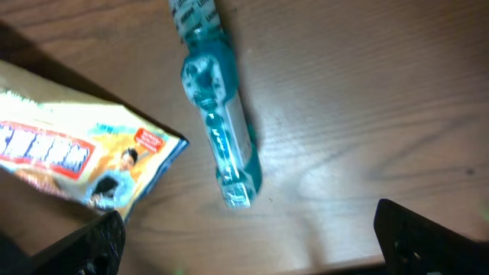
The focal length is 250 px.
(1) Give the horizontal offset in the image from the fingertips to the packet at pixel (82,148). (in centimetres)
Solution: left 15.6
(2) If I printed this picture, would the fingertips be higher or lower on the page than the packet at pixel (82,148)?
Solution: lower
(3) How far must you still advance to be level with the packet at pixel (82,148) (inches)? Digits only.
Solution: 5.5
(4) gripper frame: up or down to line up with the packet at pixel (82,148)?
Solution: down
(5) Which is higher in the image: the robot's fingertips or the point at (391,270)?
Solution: the robot's fingertips
